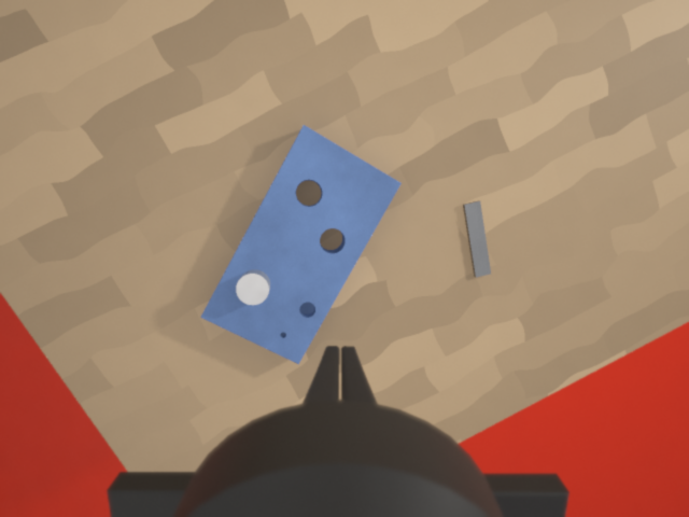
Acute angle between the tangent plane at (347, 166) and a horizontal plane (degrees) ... 0 deg
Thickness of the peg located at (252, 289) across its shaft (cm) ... 2.4 cm
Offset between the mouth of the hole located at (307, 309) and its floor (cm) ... 0.9 cm
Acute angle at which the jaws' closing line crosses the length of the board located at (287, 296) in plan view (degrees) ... 61 deg
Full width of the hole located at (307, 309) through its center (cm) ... 1.3 cm
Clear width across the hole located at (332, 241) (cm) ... 2.0 cm
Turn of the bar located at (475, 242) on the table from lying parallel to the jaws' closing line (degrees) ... 77 deg
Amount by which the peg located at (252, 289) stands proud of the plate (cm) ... 1.6 cm
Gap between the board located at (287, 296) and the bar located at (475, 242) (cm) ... 6.1 cm
